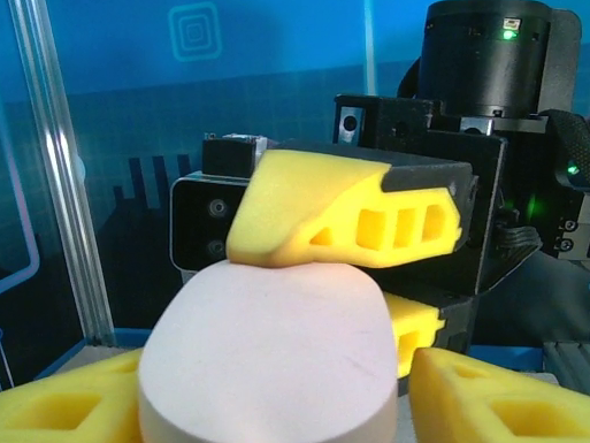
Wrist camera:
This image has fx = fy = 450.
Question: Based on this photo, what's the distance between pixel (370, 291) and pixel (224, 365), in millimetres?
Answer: 32 millimetres.

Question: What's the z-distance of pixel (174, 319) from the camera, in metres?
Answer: 0.072 metres.

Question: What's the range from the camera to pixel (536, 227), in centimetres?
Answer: 23.0 centimetres.

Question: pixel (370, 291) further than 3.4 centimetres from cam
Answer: Yes.

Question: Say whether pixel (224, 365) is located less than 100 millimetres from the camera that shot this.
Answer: Yes.

